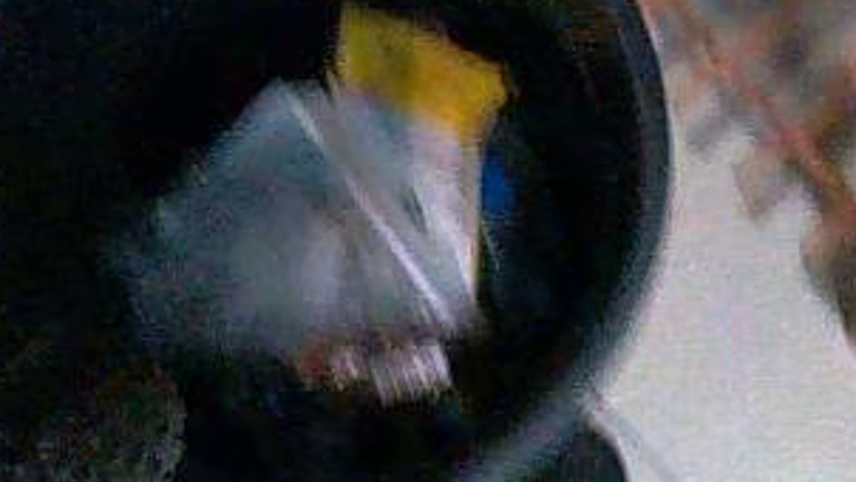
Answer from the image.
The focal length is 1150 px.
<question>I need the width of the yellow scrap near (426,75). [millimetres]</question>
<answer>Something like 33mm.</answer>
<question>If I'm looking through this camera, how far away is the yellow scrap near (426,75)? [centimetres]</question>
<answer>Roughly 46.1cm.</answer>
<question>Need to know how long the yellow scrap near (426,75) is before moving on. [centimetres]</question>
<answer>I'd put the yellow scrap near (426,75) at 7.1cm.</answer>
